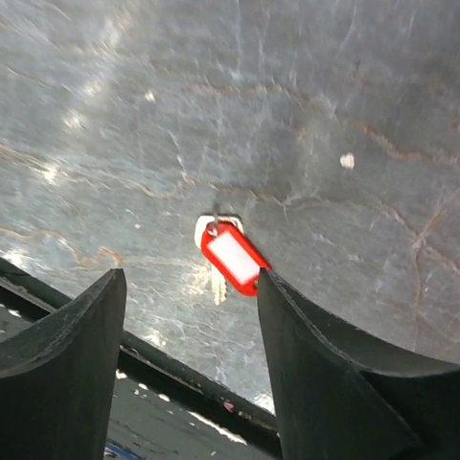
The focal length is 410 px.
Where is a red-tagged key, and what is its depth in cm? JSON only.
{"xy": [230, 251], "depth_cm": 21.5}
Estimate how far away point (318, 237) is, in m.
0.211
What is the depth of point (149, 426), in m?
0.272
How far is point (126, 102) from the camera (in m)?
0.196
